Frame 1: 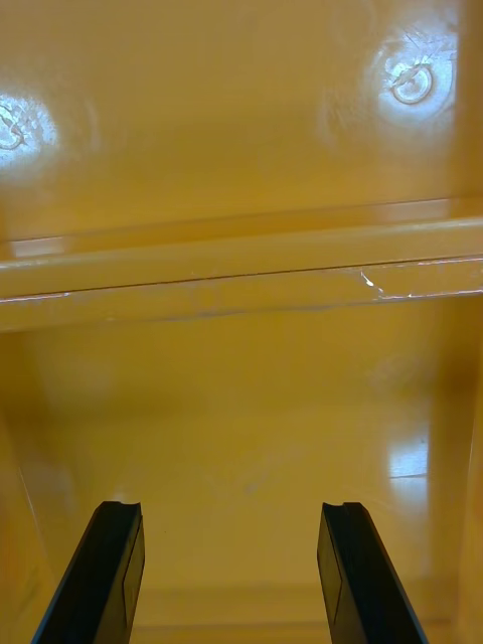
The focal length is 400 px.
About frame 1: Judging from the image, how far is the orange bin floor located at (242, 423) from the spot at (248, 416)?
About 0.6 cm
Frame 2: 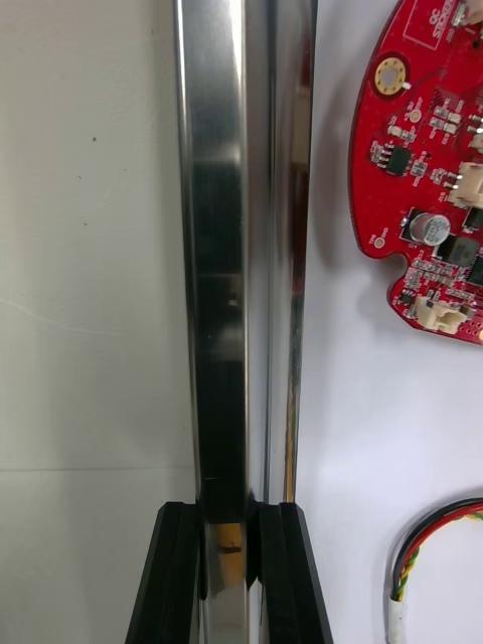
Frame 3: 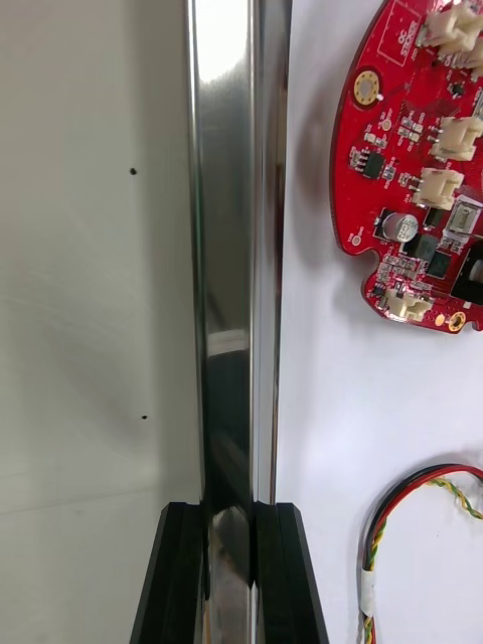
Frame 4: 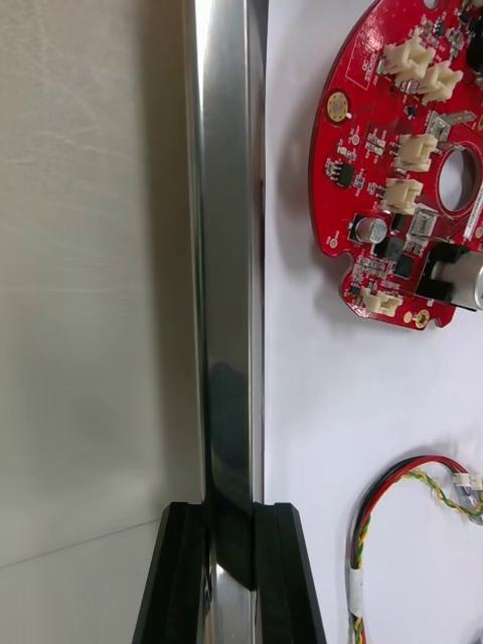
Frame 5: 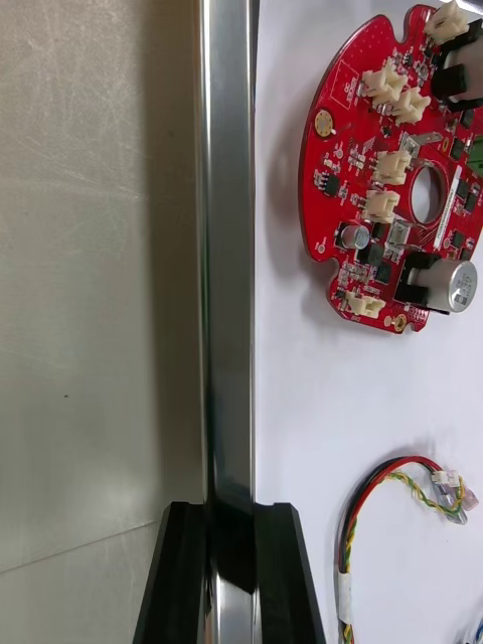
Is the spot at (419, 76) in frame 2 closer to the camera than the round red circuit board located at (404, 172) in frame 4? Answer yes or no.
Yes
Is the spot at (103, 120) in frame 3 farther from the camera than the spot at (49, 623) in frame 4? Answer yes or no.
No
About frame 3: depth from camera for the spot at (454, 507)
About 15.2 cm
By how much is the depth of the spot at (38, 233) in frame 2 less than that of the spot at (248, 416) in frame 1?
15.2 cm
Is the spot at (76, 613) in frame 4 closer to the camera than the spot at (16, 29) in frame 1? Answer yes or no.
Yes
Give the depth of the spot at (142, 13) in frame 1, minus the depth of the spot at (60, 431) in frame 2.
7.2 cm
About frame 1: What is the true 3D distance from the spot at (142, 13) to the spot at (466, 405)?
About 27.9 cm
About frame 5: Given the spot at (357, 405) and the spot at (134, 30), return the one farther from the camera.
The spot at (357, 405)
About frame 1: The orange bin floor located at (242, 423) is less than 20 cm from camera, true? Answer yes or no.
No
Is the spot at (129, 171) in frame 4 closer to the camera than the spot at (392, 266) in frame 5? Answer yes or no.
Yes
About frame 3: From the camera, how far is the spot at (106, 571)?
About 13.0 cm
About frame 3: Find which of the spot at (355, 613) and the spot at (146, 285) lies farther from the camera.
The spot at (355, 613)
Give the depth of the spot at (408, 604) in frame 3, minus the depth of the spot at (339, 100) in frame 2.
7.5 cm
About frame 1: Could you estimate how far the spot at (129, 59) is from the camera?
About 19.4 cm
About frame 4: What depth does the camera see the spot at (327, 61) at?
About 11.1 cm
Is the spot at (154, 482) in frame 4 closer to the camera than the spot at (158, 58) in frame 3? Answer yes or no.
No
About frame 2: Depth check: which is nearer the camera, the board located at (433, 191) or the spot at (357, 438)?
The board located at (433, 191)
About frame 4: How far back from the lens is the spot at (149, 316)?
About 10.7 cm
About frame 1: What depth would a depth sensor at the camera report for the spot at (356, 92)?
About 19.5 cm
